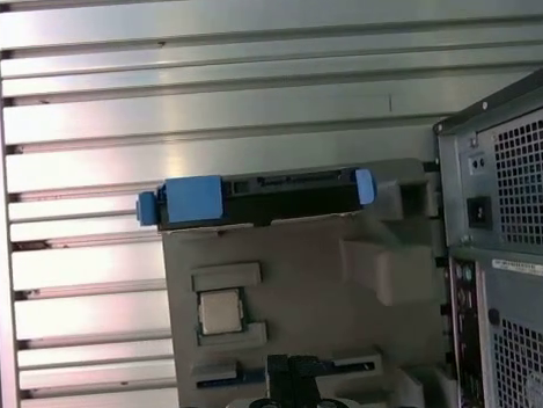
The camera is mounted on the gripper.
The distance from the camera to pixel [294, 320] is 370 mm.
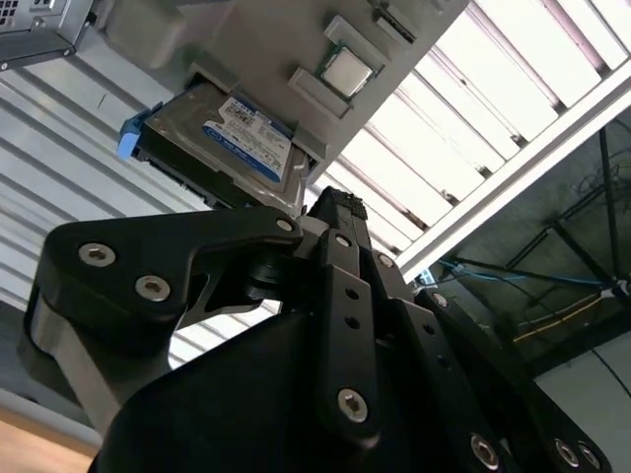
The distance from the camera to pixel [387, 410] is 75 mm.
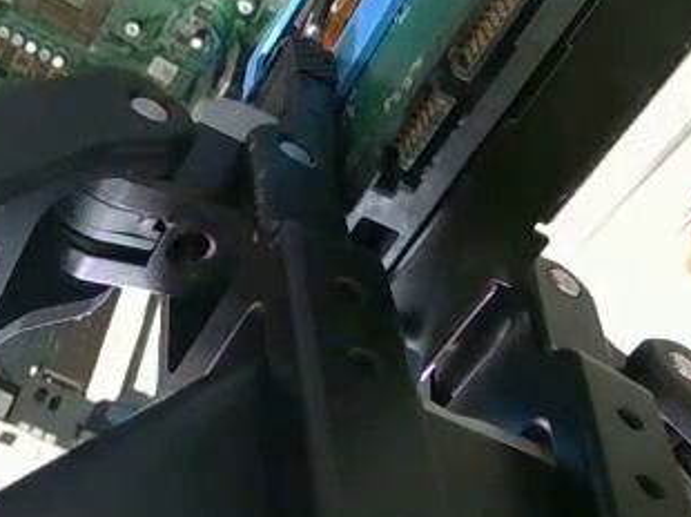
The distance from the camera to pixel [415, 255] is 131 mm.
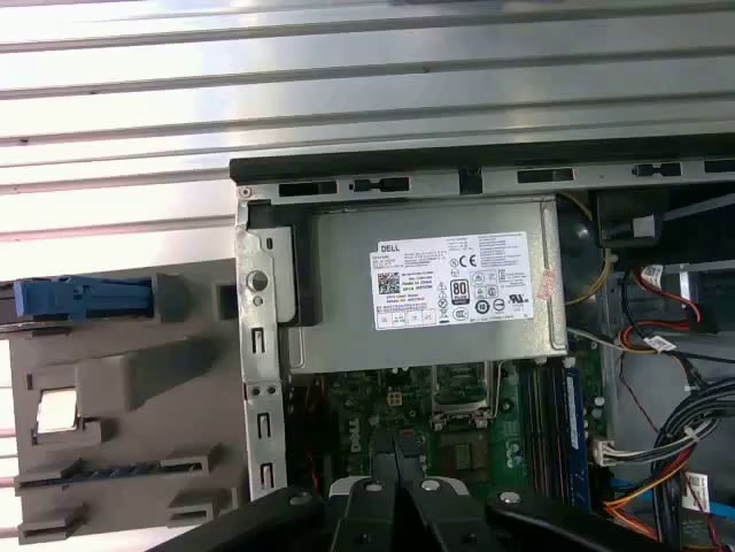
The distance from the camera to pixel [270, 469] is 202 mm.
